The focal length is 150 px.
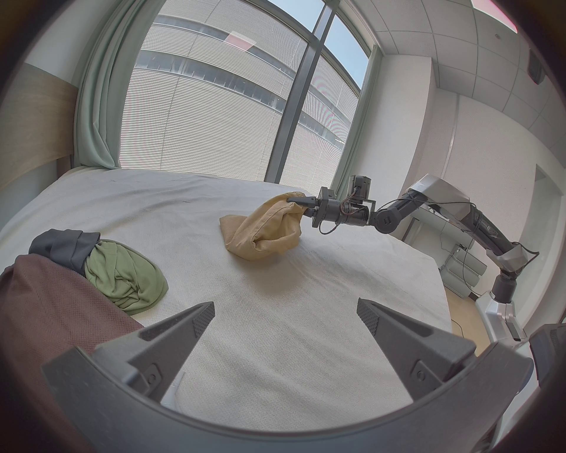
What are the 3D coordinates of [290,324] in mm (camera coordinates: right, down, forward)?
(11, 147, 208)

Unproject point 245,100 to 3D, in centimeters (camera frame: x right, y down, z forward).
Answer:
(-30.5, -102.7, 100.1)

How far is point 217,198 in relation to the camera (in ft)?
1.945

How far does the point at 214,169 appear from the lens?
113.8 centimetres

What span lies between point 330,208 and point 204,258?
302 mm

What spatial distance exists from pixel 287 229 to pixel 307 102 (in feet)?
5.175

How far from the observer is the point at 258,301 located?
0.750ft

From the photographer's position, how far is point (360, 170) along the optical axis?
1850 millimetres

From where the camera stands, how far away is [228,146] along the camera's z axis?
3.660ft

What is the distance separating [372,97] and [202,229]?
8.554ft

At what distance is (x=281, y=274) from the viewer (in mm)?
305

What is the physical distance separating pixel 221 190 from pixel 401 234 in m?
2.521

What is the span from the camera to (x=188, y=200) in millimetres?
484

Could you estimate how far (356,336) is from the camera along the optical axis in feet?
0.683

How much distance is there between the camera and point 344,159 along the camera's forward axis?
1839mm

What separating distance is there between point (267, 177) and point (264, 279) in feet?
4.503

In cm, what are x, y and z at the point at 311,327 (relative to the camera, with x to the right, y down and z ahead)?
(4.5, 15.7, 21.1)

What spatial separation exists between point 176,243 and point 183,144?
3.217 feet

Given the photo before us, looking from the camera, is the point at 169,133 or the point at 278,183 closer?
the point at 169,133

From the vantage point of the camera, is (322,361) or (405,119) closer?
(322,361)

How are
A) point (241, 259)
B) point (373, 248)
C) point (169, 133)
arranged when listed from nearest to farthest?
point (241, 259) < point (373, 248) < point (169, 133)

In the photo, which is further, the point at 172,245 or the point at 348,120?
the point at 348,120

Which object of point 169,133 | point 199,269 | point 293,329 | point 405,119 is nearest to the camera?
point 293,329
